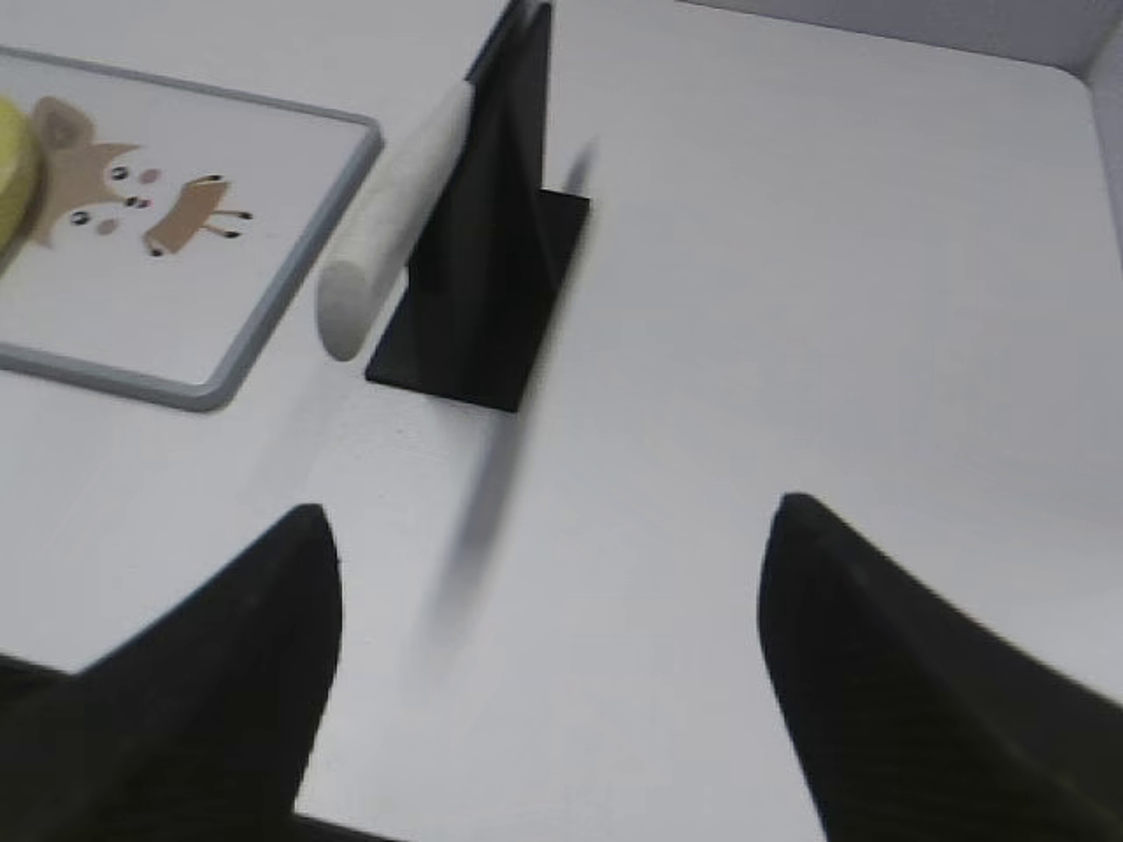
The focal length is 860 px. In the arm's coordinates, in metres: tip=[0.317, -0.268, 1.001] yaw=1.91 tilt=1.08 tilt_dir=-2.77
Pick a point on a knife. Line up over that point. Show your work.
Knife: pixel (390, 213)
Spot straight below the gripper: below the image
Error right in the image ≈ -0.055 m
Error up in the image ≈ 0.166 m
Image right, in the arm's axes = (cos(yaw), sin(yaw)) = (cos(1.91), sin(1.91)) = (-0.333, 0.943)
Image up, in the arm's axes = (-sin(yaw), cos(yaw)) = (-0.943, -0.333)
Move = error right * image right + error up * image up = -0.055 * (-0.333, 0.943) + 0.166 * (-0.943, -0.333) = (-0.138, -0.107) m
Goal = tip + move = (0.317, -0.268) + (-0.138, -0.107) = (0.179, -0.375) m
Distance to move = sqrt((-0.138)^2 + (-0.107)^2) = 0.175 m
Lined up to begin with (within 0.02 m)? 0.175 >= 0.02, so no
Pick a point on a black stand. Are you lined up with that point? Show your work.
Black stand: pixel (500, 230)
Spot straight below the gripper: below the image
Error right in the image ≈ -0.031 m
Error up in the image ≈ 0.261 m
Image right, in the arm's axes = (cos(yaw), sin(yaw)) = (cos(1.91), sin(1.91)) = (-0.333, 0.943)
Image up, in the arm's axes = (-sin(yaw), cos(yaw)) = (-0.943, -0.333)
Move = error right * image right + error up * image up = -0.031 * (-0.333, 0.943) + 0.261 * (-0.943, -0.333) = (-0.236, -0.116) m
Goal = tip + move = (0.317, -0.268) + (-0.236, -0.116) = (0.081, -0.384) m
Distance to move = sqrt((-0.236)^2 + (-0.116)^2) = 0.263 m
Lined up (within 0.02 m)? 0.263 >= 0.02, so no
